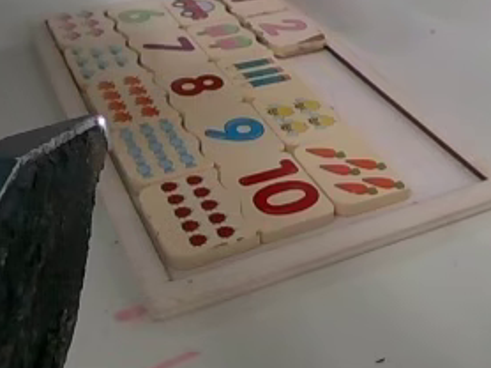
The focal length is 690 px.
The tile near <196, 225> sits 8.1 in from the camera.
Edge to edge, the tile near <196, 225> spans 1.1 in.
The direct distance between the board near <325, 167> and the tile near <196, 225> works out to 2.0 in.
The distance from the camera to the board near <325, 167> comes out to 9.2 in.
